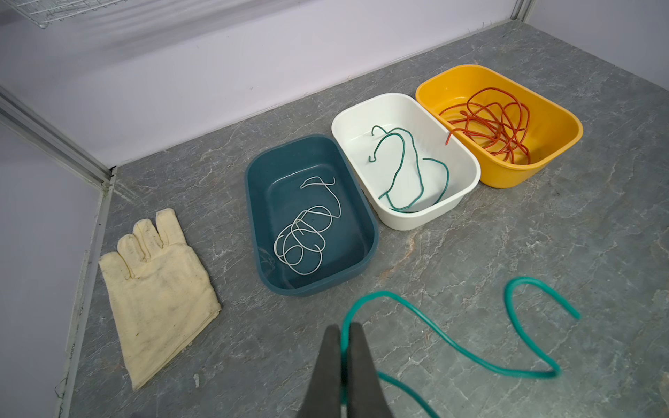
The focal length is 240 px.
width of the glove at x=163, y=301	15.0 centimeters
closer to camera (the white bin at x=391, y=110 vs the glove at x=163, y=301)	the glove
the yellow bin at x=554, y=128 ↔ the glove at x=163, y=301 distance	67.1 centimeters
